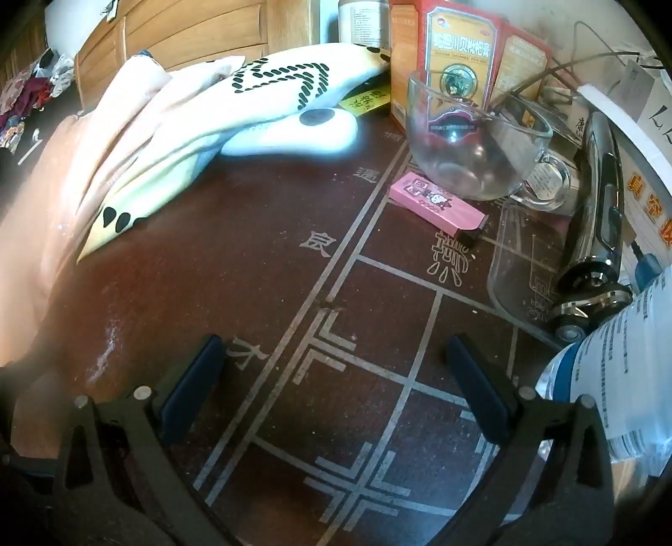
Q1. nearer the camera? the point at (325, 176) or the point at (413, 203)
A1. point at (413, 203)

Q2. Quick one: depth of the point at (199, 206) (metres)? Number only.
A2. 0.159

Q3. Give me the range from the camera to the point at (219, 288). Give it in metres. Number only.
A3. 0.123

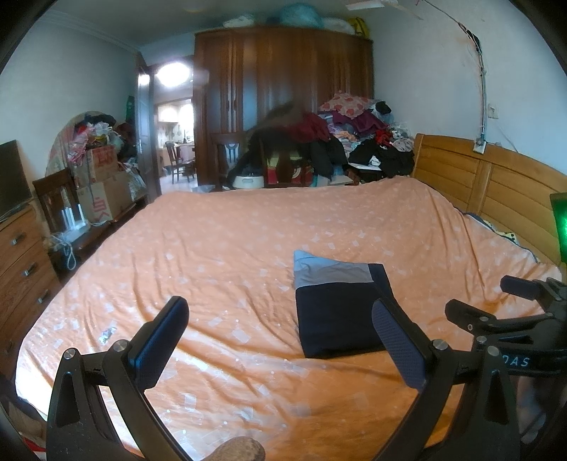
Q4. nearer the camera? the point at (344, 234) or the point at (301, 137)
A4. point at (344, 234)

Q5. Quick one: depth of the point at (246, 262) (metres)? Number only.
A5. 0.624

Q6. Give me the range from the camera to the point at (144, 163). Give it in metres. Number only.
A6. 2.043

